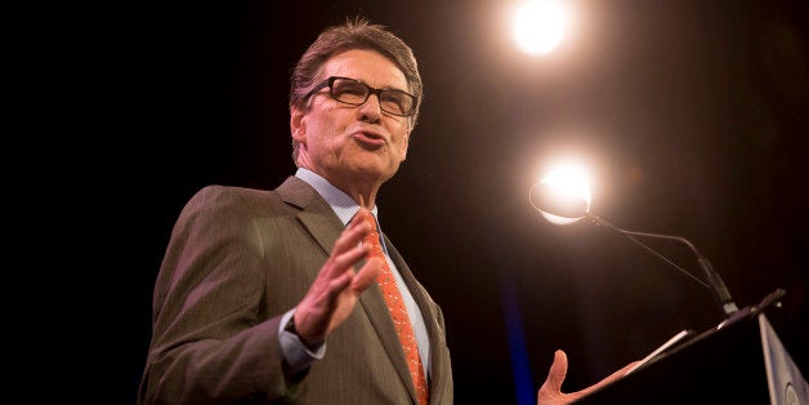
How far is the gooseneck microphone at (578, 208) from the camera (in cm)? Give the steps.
Edge pixels: (528, 195), (739, 308)
Real size across the line of sight ≈ 30.7 cm
Size in the image = √((739 - 528)² + (308 - 195)²) = 239 px
Focal length ≈ 2050 px
Depth = focal length × real size / size in the image = 2050 × 30.7 / 239 = 263.3 cm
